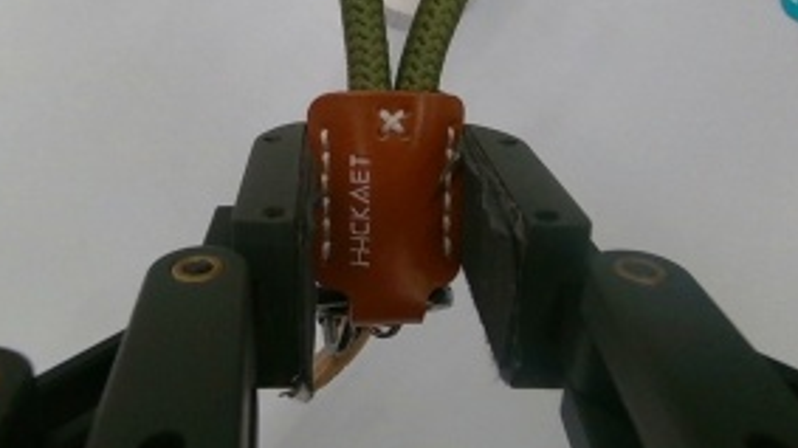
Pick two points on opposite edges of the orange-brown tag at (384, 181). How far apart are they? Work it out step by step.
Real span ≈ 4.0 cm
Edge pixels: (384, 94), (384, 322)
Span in pixels = 322 - 94 = 228 px
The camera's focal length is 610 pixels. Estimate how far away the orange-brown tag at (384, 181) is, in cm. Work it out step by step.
Depth = focal length × real span / span in pixels = 610 × 4.0 / 228 = 10.7 cm
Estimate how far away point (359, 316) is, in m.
0.109
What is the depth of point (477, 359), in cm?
26.0
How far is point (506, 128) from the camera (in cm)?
27.8
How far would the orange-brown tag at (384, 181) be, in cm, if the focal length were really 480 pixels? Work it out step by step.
Depth = focal length × real span / span in pixels = 480 × 4.0 / 228 = 8.4 cm
